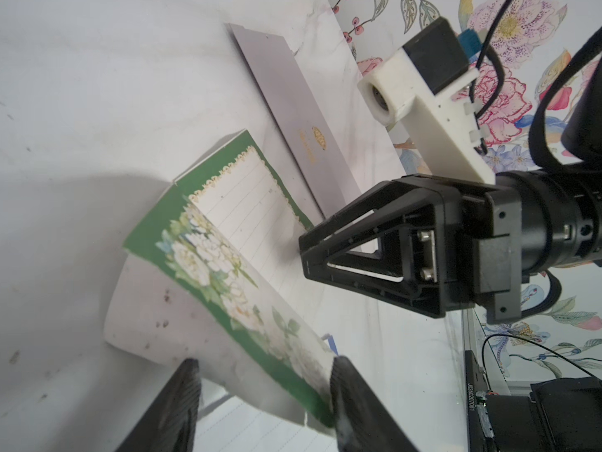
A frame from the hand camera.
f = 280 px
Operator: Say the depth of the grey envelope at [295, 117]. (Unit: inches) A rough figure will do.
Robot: Around 10 in.
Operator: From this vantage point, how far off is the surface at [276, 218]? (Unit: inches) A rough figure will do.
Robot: Its depth is about 8 in.
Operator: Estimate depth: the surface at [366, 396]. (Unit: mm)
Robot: Depth: 79 mm.
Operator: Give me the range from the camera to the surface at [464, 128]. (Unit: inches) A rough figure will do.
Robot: Roughly 6 in from the viewpoint.
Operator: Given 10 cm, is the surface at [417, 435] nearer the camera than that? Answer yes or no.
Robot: No.
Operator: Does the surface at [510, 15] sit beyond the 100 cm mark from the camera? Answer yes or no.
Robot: No.
